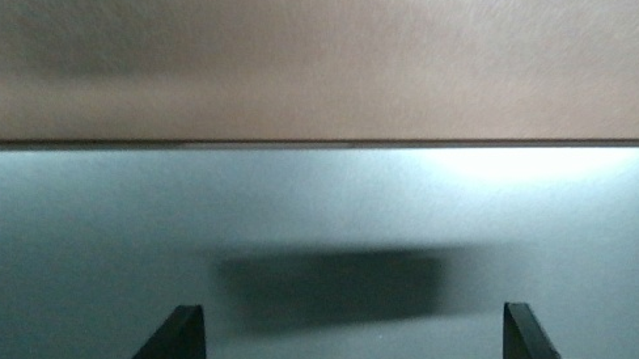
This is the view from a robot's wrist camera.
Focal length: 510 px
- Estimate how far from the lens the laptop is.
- 17.6 centimeters
